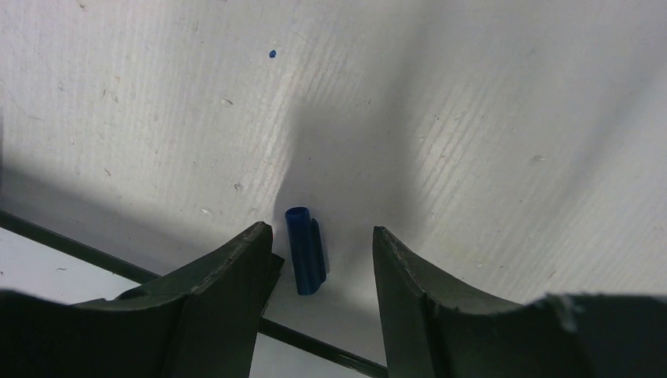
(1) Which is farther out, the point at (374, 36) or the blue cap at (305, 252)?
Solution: the blue cap at (305, 252)
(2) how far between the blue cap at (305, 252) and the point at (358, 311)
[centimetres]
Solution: 4.6 cm
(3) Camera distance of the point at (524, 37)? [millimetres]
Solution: 123 mm
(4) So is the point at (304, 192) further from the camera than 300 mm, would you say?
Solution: nope
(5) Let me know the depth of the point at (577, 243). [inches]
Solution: 5.9 in
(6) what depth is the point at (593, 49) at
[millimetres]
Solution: 122 mm
